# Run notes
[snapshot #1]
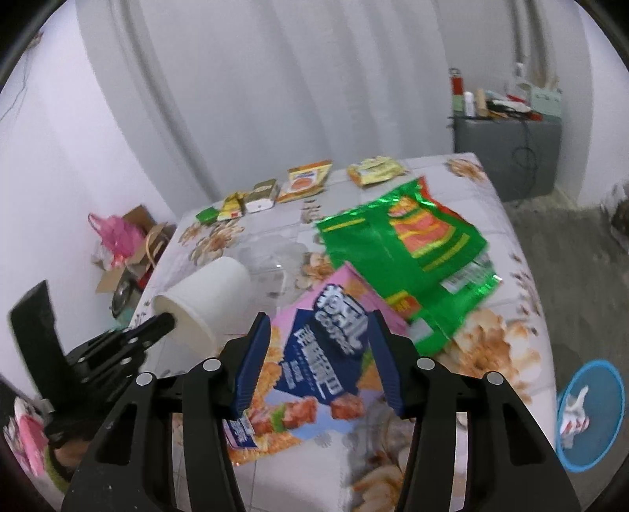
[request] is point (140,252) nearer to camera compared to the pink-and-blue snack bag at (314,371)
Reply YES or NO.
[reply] NO.
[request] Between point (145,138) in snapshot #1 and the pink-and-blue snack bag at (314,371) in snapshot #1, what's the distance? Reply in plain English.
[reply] Somewhere around 1292 mm.
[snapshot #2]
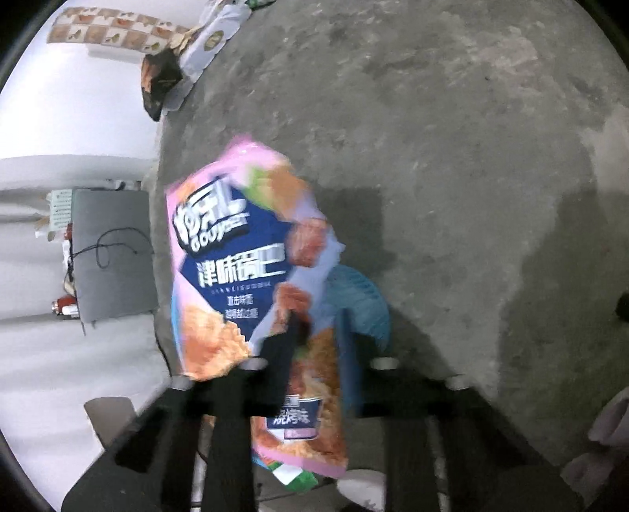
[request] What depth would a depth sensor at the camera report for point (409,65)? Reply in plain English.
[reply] It's 280 mm away.
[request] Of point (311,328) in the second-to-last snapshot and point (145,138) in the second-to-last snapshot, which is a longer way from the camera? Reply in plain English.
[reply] Point (145,138) in the second-to-last snapshot sits farther back.
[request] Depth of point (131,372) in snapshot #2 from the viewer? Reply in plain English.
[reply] Maybe 827 mm.
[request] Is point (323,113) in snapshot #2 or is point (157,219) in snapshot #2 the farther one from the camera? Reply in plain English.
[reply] That would be point (157,219) in snapshot #2.
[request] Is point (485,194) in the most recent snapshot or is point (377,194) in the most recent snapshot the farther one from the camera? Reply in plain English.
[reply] point (377,194) in the most recent snapshot
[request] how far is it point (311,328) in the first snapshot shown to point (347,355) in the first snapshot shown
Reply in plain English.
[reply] I get 53 mm.
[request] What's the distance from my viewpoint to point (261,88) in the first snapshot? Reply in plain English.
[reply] 794 mm.
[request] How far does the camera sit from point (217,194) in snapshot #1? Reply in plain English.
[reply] It's roughly 1216 mm from the lens.
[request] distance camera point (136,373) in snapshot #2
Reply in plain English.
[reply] The depth is 846 mm.
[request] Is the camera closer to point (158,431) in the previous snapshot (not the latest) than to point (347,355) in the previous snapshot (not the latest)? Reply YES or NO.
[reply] YES.
